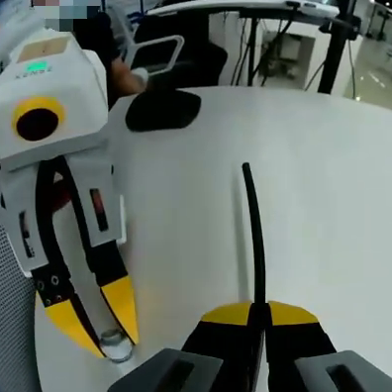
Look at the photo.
Estimate the distance from the camera to point (167, 232).
A: 241 millimeters B: 167 millimeters
B
Which object lies further away from the lens, point (190, 152) or point (338, 203)?
A: point (338, 203) B: point (190, 152)
B
What distance is there between point (190, 152) and point (89, 239)?
A: 221 millimeters B: 83 millimeters C: 51 millimeters D: 135 millimeters
D
distance camera point (89, 239)
A: 207 millimeters B: 112 millimeters
B
In this picture, how far from the camera is point (277, 162)?
A: 48 millimeters B: 120 millimeters C: 191 millimeters D: 76 millimeters
C
I want to know how far point (352, 321) is from point (338, 203).
A: 16 millimeters B: 105 millimeters C: 56 millimeters D: 30 millimeters
B
